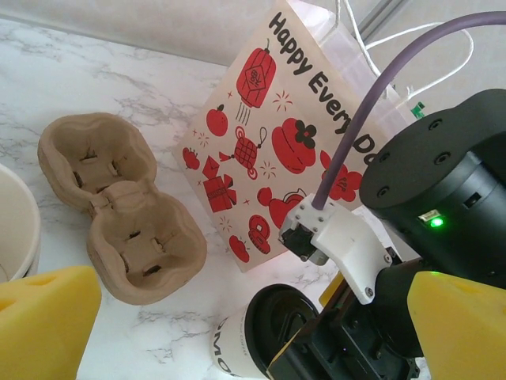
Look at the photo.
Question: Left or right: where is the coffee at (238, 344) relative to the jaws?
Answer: left

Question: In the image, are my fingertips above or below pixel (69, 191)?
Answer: Below

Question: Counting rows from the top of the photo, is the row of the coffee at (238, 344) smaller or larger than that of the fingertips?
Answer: Larger

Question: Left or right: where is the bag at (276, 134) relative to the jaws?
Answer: right

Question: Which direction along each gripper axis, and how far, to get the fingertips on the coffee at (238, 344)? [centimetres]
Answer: left 1.6, down 19.7 and forward 11.1

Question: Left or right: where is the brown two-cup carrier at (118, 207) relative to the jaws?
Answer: left

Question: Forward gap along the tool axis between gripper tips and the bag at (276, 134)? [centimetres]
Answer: 25.0

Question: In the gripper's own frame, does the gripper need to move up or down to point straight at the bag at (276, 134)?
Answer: down

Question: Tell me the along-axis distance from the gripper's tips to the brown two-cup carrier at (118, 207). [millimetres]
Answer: 190

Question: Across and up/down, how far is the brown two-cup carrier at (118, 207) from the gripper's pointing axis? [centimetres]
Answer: left 13.8 and down 9.6

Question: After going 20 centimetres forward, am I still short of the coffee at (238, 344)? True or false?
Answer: False

